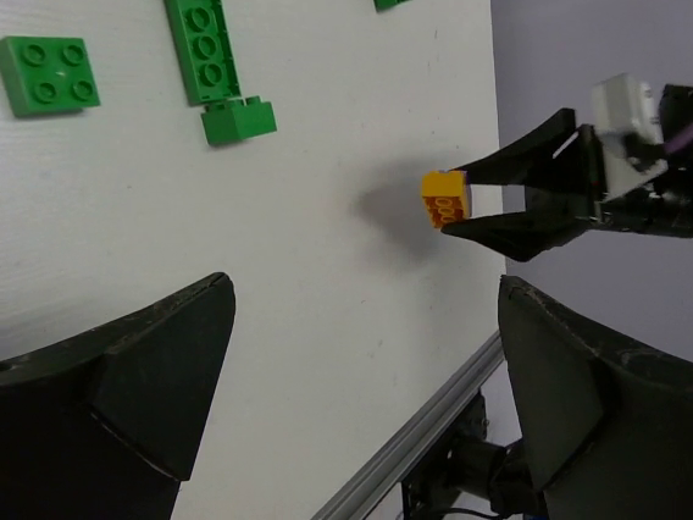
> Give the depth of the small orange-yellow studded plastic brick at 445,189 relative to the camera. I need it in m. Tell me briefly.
That's 0.361 m.
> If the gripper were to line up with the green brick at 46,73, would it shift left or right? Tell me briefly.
I'd say left.
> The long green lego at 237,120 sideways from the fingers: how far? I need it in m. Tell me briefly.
Just about 0.081 m left.
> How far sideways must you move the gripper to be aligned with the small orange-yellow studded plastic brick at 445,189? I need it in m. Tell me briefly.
Around 0.053 m right.
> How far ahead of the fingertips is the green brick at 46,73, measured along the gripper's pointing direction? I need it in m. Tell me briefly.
Estimated 0.107 m.
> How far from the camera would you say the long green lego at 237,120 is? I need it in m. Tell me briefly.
I'd say 0.283 m.
